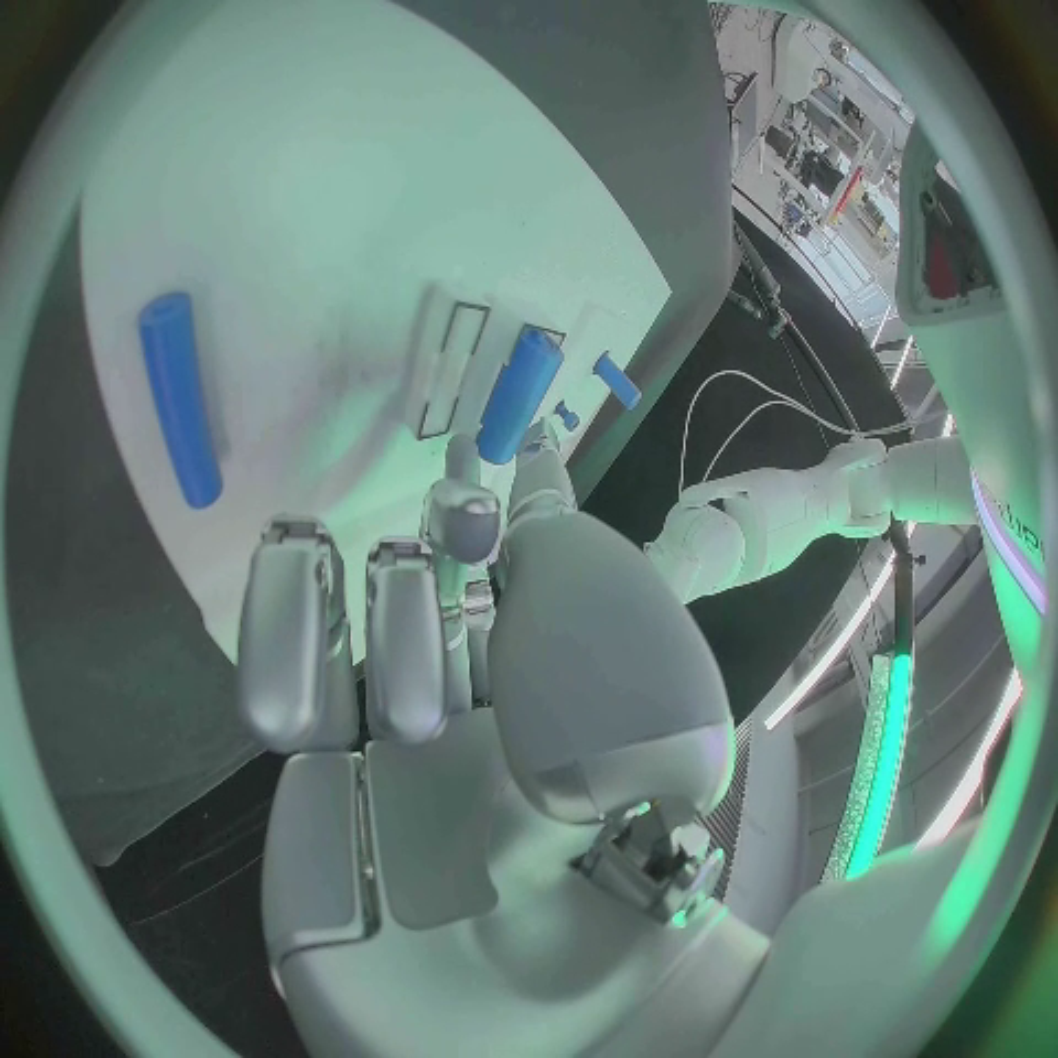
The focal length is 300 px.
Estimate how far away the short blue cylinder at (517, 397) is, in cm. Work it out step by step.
Real size: about 2.4 cm
Edges: (493, 386), (537, 407)
Size in the image = sqrt((537 - 493)^2 + (407 - 386)^2) = 49 px
Depth = focal length * real size / size in the image = 300 * 2.4 / 49 = 14.7 cm
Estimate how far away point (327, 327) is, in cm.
7.6
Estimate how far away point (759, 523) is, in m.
0.28
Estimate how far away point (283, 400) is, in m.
0.08
